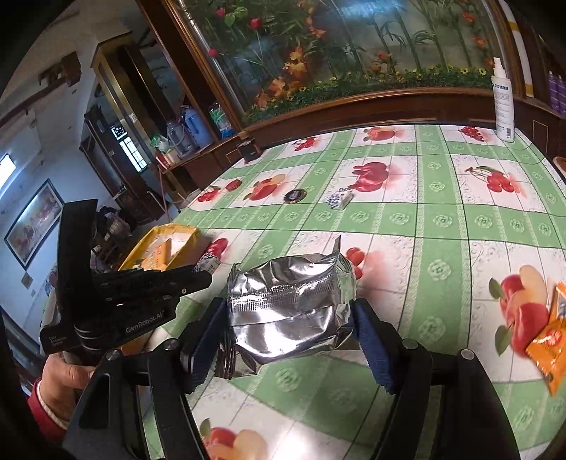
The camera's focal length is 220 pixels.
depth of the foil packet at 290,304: 10.9 cm
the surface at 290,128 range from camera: 119.5 cm
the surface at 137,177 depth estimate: 302.2 cm
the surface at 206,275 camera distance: 21.3 cm
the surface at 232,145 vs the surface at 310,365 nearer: the surface at 310,365
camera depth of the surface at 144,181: 313.7 cm
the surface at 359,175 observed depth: 32.0 cm
